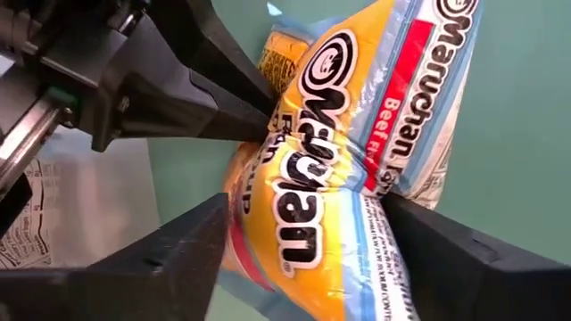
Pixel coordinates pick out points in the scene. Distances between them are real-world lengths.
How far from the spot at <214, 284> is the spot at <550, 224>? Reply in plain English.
The spot at <214, 284> lies at a distance from the spot at <550, 224> of about 4.8 inches.

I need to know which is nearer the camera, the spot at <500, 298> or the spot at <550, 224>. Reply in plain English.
Looking at the spot at <500, 298> and the spot at <550, 224>, the camera sits closer to the spot at <500, 298>.

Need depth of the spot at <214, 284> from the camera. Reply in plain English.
The spot at <214, 284> sits 3.6 inches from the camera.

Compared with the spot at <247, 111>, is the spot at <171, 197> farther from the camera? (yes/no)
yes

